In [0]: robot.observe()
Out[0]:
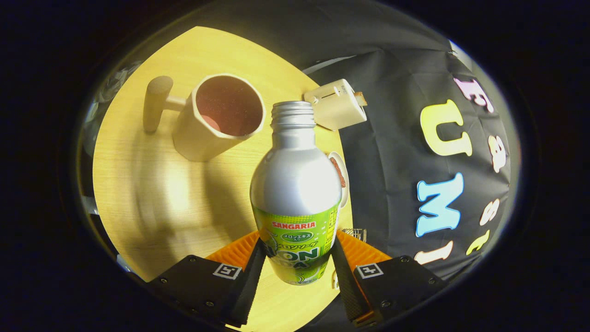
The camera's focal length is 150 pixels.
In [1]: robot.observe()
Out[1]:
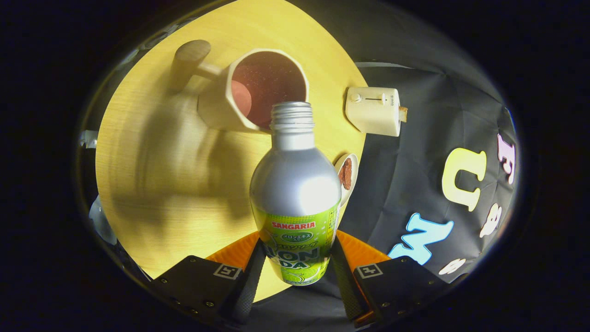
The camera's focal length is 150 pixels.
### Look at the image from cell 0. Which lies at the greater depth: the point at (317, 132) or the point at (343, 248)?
The point at (317, 132).

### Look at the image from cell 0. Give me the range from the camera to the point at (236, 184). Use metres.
0.25 metres.

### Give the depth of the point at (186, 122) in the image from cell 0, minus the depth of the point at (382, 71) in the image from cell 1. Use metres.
-0.50 metres.

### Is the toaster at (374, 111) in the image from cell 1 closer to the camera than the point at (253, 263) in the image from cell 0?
No.

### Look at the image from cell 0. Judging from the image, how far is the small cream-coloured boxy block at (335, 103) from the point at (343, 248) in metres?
0.46 metres.

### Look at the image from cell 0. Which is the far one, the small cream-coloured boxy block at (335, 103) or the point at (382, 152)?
The point at (382, 152).

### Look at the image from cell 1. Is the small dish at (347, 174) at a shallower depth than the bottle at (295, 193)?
No.

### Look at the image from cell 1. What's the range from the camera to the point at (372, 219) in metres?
0.63 metres.

